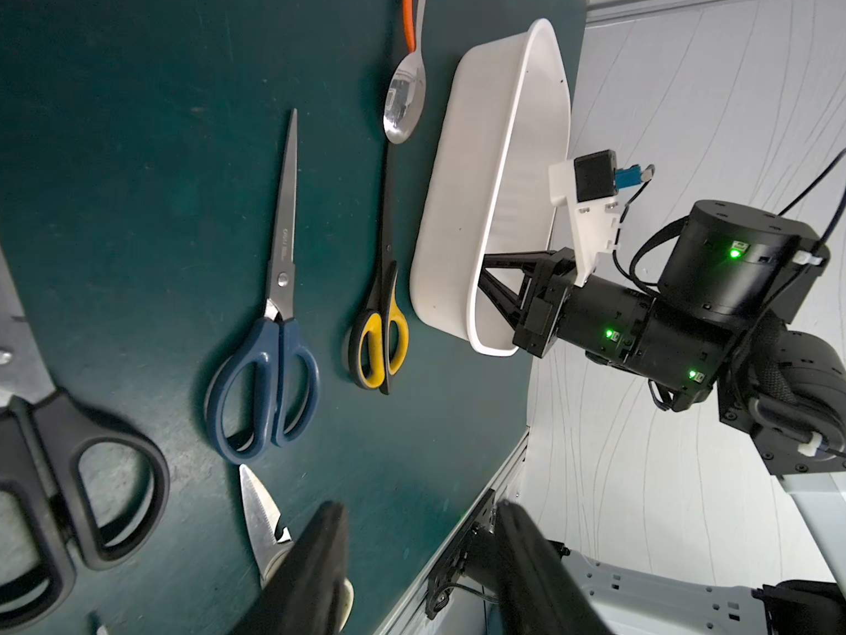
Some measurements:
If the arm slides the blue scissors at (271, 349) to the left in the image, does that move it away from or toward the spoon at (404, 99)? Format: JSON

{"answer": "away from"}

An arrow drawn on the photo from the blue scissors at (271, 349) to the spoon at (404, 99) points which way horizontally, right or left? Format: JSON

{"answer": "right"}

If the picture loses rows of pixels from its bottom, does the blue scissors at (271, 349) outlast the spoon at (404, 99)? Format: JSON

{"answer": "no"}

